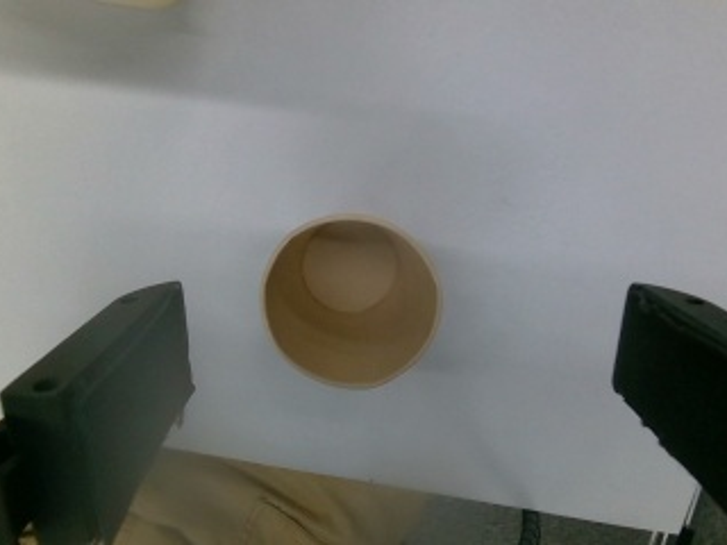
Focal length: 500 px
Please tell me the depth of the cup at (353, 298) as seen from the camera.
0.286m
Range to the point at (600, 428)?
0.316m
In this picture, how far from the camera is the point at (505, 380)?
0.307m
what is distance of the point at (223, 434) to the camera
0.310m
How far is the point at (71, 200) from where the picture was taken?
0.273m
